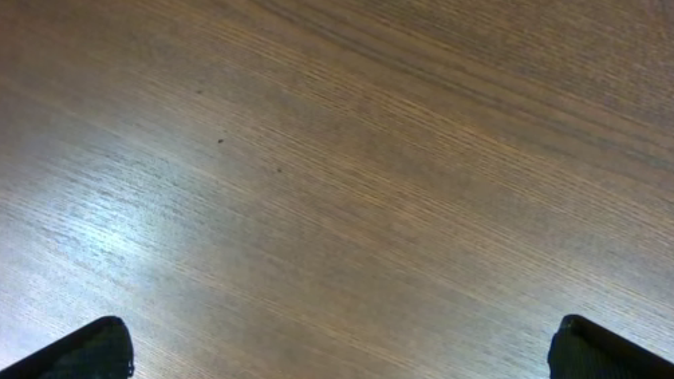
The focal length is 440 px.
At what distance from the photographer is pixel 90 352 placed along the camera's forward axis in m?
0.08

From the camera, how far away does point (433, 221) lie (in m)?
0.26

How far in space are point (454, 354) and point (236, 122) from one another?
206 millimetres

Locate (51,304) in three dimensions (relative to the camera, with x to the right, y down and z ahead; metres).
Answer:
(-0.222, 0.090, 0.343)

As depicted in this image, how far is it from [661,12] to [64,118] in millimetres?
354

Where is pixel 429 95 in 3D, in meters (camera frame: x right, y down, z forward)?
(0.052, -0.053, 0.242)

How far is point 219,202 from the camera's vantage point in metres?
0.29

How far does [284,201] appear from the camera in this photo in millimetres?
278

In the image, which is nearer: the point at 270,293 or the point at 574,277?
the point at 574,277

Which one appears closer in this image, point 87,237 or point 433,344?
point 433,344

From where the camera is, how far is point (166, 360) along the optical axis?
0.34 meters

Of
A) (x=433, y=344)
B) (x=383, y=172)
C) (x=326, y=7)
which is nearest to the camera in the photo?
(x=326, y=7)

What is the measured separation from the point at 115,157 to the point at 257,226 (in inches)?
4.18

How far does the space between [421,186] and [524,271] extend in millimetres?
82

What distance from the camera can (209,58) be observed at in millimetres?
261

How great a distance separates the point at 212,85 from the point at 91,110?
0.288ft

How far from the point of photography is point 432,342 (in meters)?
0.29

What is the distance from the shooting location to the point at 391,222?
0.880 ft

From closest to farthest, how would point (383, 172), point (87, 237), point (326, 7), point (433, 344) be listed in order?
point (326, 7)
point (383, 172)
point (433, 344)
point (87, 237)

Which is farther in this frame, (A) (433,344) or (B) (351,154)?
(A) (433,344)

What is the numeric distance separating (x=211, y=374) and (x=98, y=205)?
15.0cm

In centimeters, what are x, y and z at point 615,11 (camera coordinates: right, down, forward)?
(14.0, -9.0, 21.2)

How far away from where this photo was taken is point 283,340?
1.020ft
